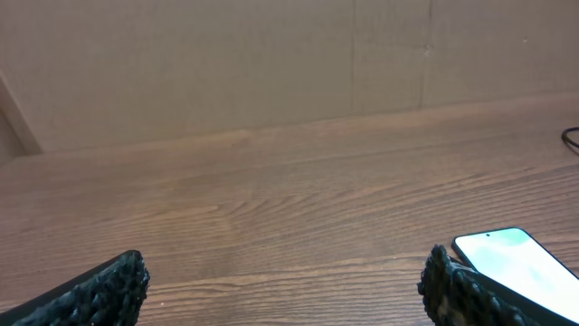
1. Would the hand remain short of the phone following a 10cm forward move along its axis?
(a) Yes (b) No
a
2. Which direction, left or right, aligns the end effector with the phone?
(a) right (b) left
a
